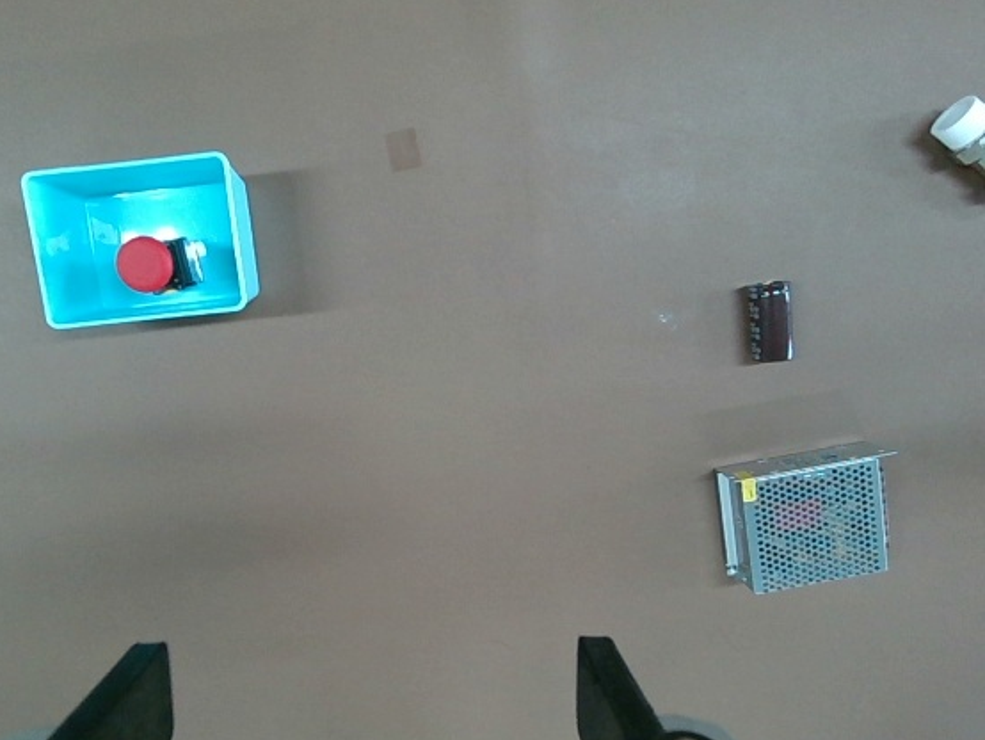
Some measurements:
Along the viewing direction, how far away is the red button near (144, 264)?
[A] 18.4 inches [B] 9.6 inches
[A]
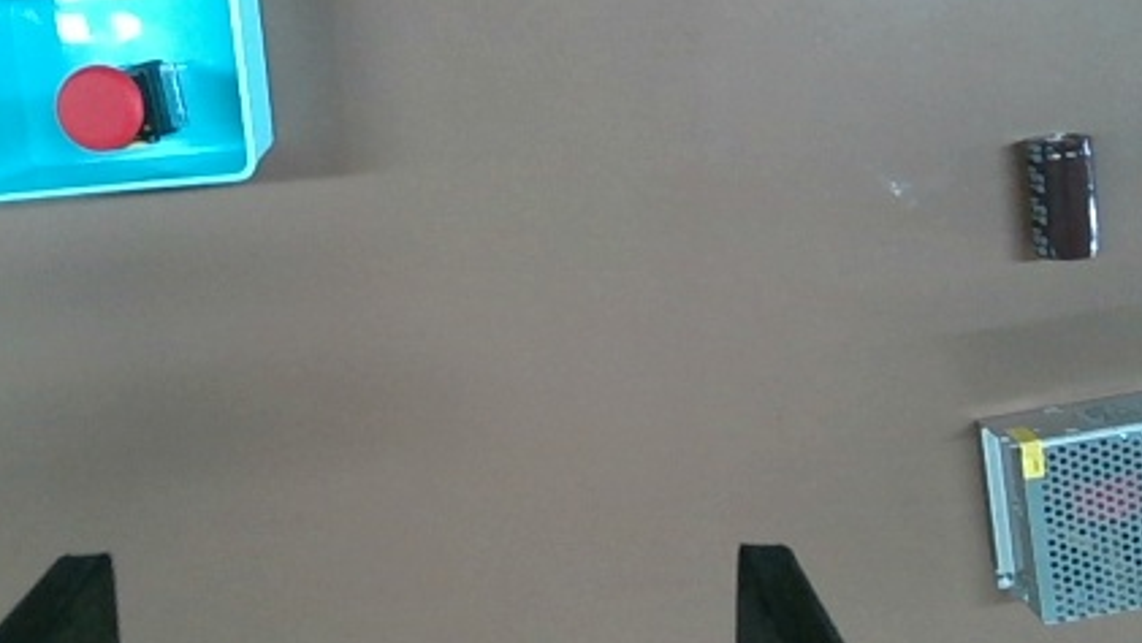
Along the viewing direction, how far away is the red button near (101, 109)?
[A] 10.7 inches [B] 18.3 inches
[B]
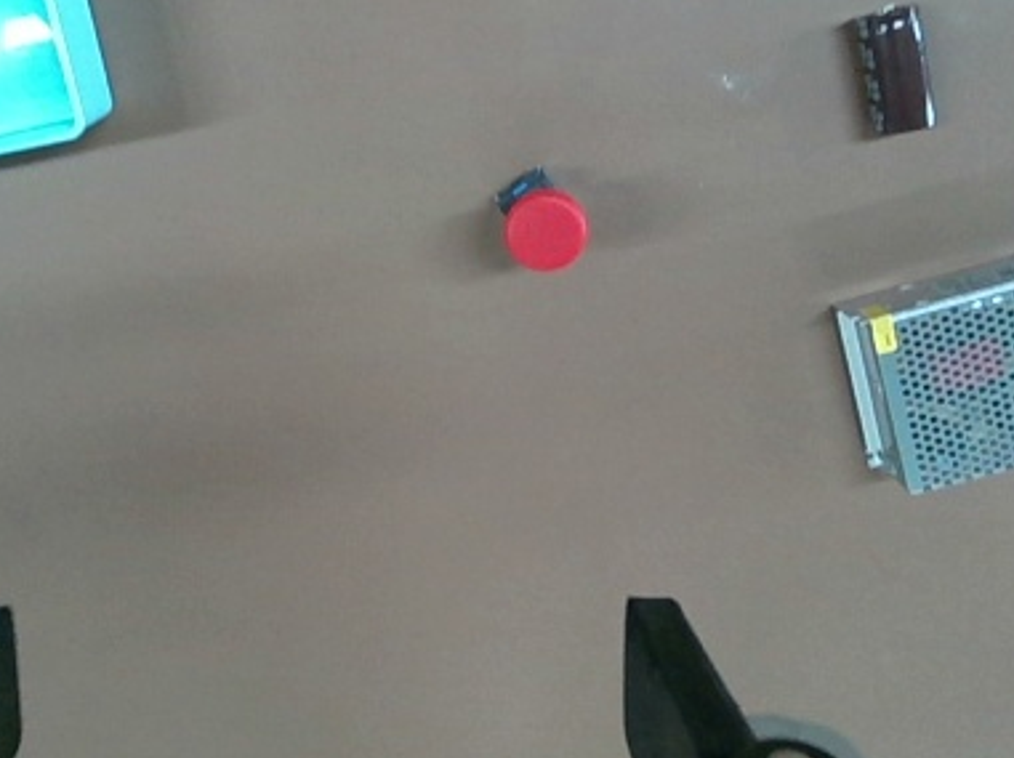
Along the viewing direction, how far away is the red button near (546, 227)?
[A] 18.9 inches [B] 11.0 inches [C] 3.7 inches [D] 6.4 inches
[A]
